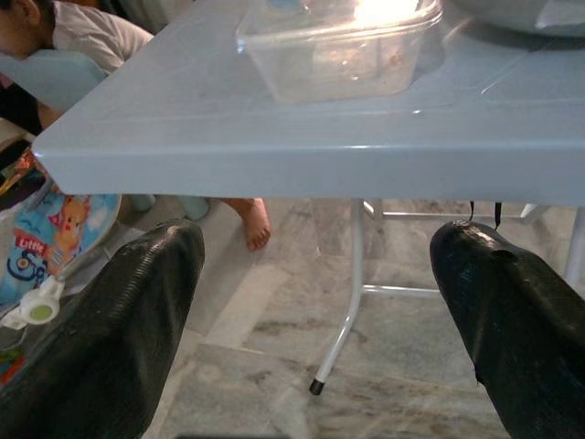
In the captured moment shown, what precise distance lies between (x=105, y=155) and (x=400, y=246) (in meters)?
0.881

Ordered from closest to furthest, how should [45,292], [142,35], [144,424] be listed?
1. [144,424]
2. [45,292]
3. [142,35]

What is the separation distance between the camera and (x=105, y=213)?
87.3 cm

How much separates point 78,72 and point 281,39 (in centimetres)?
84.2

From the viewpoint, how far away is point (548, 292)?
0.211 ft

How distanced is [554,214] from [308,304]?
0.722m

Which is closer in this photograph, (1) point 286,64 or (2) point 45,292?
(1) point 286,64

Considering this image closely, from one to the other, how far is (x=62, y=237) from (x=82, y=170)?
2.626ft

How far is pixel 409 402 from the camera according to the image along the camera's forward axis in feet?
2.591

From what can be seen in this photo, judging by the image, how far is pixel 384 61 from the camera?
0.229 meters

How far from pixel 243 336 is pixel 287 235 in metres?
0.332

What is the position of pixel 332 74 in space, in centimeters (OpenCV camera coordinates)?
(2.4, -9.4, 23.6)

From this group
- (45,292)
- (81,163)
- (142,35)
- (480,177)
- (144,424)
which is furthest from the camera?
(142,35)

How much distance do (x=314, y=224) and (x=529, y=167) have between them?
0.959m

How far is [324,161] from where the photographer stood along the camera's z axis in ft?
0.724

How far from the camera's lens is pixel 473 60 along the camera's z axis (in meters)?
0.243

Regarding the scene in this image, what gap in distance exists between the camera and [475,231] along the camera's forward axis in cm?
8.7

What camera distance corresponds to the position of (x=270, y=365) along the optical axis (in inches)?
34.74

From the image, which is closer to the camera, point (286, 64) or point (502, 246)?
point (502, 246)

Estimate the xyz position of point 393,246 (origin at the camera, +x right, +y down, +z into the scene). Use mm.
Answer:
(276, 68, 1032)

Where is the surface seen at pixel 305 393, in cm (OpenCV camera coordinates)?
(2.7, 38.3, 83.2)

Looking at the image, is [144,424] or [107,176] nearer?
[144,424]

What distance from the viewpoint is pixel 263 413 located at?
0.820m
